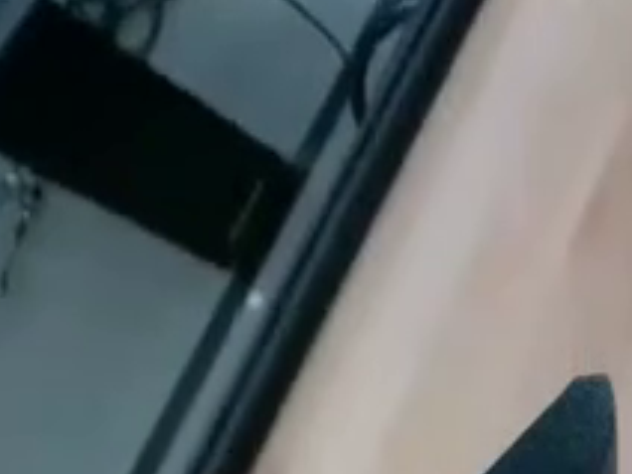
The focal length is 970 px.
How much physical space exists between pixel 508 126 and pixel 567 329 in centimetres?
11.5

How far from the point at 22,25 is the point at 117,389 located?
79.2 centimetres

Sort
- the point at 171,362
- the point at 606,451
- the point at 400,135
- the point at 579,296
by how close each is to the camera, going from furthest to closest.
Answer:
the point at 171,362, the point at 400,135, the point at 579,296, the point at 606,451

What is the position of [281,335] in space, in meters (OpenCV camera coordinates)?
(-0.013, 0.046, 0.467)

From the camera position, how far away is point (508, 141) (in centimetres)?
44.4

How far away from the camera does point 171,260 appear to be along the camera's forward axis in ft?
7.235

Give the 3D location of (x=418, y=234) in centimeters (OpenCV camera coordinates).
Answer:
(4.9, -0.1, 45.5)

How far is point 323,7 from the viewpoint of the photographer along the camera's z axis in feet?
7.498

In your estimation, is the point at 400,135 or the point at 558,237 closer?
the point at 558,237

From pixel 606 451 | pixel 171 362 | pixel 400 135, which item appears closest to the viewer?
pixel 606 451

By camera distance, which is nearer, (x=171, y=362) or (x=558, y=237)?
(x=558, y=237)

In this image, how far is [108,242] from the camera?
2407mm

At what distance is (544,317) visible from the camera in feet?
1.267

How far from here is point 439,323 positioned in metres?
0.423

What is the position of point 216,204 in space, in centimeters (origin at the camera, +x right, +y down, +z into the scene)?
(-17.6, -6.3, 197.1)

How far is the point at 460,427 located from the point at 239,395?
0.387 feet

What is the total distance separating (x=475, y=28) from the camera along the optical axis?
49.4 centimetres

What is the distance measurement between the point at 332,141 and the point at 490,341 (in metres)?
1.659

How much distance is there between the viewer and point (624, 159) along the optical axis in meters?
0.393

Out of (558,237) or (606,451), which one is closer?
(606,451)

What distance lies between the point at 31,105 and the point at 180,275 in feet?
1.835

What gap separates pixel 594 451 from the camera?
81 mm

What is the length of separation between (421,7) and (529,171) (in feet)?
0.414
